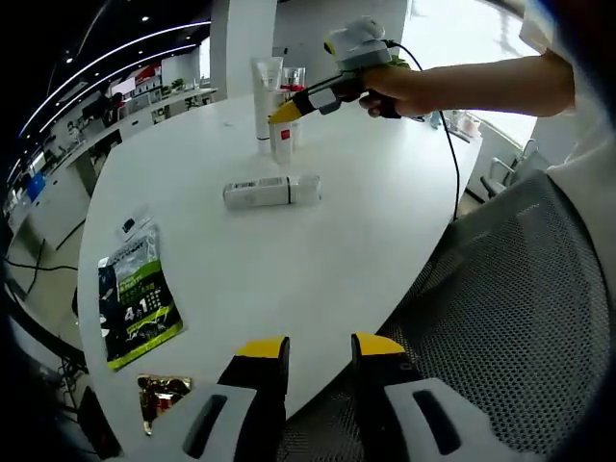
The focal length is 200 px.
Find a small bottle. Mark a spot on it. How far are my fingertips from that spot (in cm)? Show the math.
Where the fingertips would meet: pixel (313, 321), depth: about 12.4 cm
Small bottle: pixel (281, 190), depth: about 23.3 cm
Forward = object depth - fingertip depth = 23.3 - 12.4 = 10.9 cm
Right of the fingertips: about -4.0 cm
Down from the fingertips: about -11.3 cm
Total distance = sqrt(forward^2 + right^2 + down^2) = sqrt(10.9^2 + (-4.0)^2 + (-11.3)^2) = 16.2 cm
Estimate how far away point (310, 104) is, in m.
0.211
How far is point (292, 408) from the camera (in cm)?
10.9
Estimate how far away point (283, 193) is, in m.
0.236
